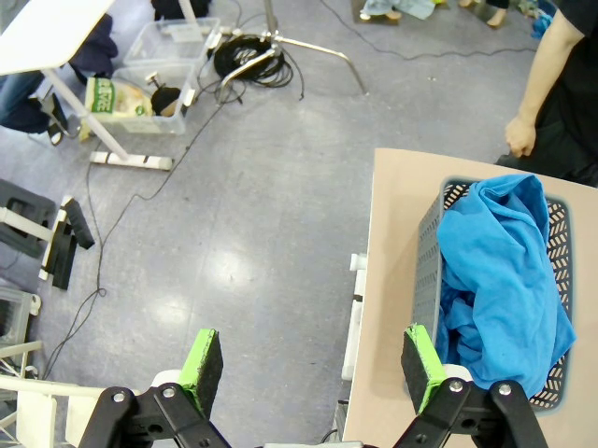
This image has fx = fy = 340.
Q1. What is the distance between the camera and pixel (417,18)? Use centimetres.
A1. 178.5 centimetres

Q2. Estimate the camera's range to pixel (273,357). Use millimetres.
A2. 1277 millimetres

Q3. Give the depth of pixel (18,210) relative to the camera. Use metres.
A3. 1.425 metres

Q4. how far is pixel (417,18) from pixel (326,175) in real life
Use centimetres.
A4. 131.0 centimetres

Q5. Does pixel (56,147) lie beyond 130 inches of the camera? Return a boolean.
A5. false

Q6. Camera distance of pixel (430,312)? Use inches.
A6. 14.4 inches

